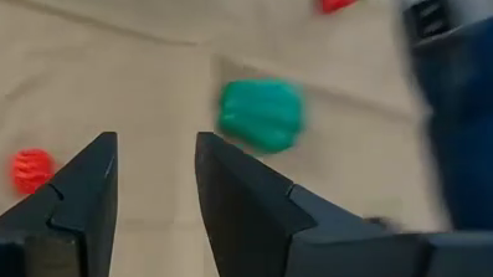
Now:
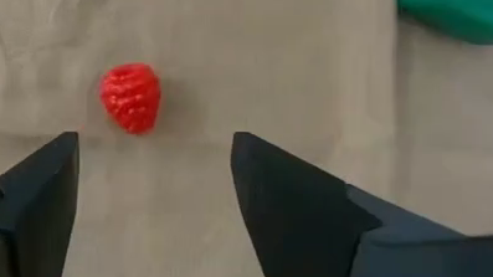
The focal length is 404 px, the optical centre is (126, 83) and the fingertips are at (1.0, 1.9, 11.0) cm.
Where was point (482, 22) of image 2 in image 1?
[262, 141]
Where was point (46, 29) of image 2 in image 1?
out of view
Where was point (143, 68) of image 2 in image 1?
[43, 153]
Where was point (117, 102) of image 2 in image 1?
[22, 175]
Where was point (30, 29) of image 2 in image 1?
out of view
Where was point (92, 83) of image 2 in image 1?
[3, 161]
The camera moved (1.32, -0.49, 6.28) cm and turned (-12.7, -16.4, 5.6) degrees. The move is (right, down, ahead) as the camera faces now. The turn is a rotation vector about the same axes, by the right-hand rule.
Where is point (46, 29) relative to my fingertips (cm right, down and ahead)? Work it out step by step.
In image 1: out of view, so can't triangulate
Estimated depth ≈ 16.2 cm
Right of the camera = (x − centre x) × depth / focal length = (46 − 126) × 16.2 / 404 = -3.2 cm
Down from the camera = (y − centre y) × depth / focal length = (29 − 83) × 16.2 / 404 = -2.2 cm
From the fingertips = (right, down, depth) − fingertips = (-3.2, -2.2, 16.2) − (1.0, 1.9, 11.0) = (-4.2, -4.1, 5.2) cm
Between the fingers? no
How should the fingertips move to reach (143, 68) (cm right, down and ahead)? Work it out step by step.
In image 1: (43, 153)
Lens distortion: small
Without the rotation = (43, 153) rotated by (12.7, 16.4, -5.6) degrees = (163, 64)
Disparity in x = 163 − 143 = 20 px
Pixels from centre = 163 − 126 = 37 px
Depth = (focal length × move right − pixels from centre × move ahead) / disparity = (404 × 1.32 − 37 × 6.28) / 20 = (533.28 − 232.36) / 20 = 300.92 / 20 = 15.0 cm
Right of the camera = (x − centre x) × depth / focal length = (143 − 126) × 15.0 / 404 = 0.6 cm
Down from the camera = (y − centre y) × depth / focal length = (68 − 83) × 15.0 / 404 = -0.6 cm
From the fingertips = (right, down, depth) − fingertips = (0.6, -0.6, 15.0) − (1.0, 1.9, 11.0) = (-0.4, -2.5, 4.0) cm
Between the fingers? no
